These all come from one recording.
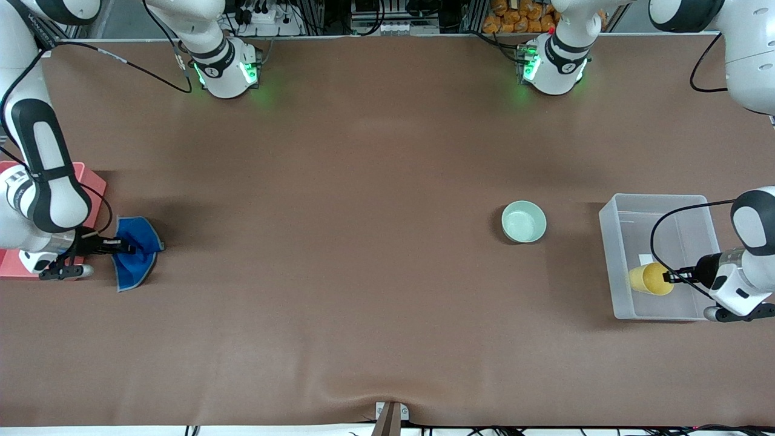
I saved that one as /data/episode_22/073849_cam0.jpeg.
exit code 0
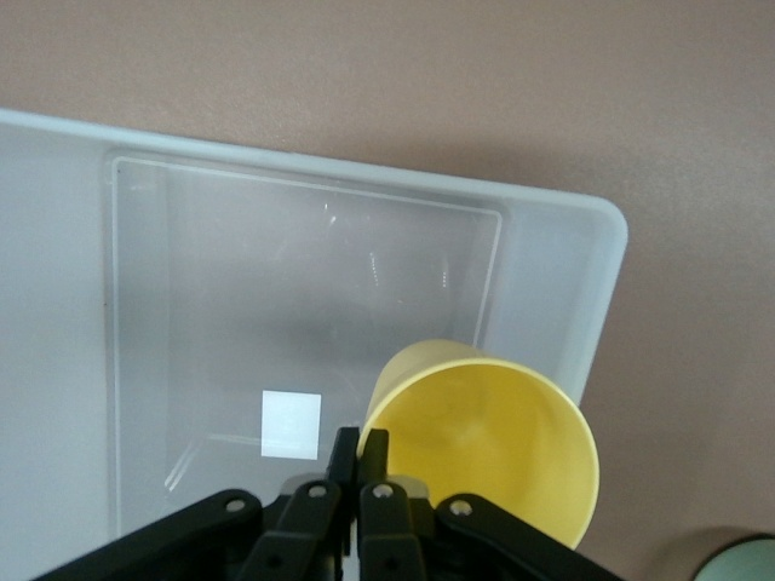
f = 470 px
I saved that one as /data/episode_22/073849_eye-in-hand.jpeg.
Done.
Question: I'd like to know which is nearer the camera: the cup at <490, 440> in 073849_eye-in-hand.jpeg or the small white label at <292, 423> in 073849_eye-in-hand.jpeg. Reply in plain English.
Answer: The cup is closer.

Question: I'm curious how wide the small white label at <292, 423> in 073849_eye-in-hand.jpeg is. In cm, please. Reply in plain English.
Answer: I'd say 3.6cm.

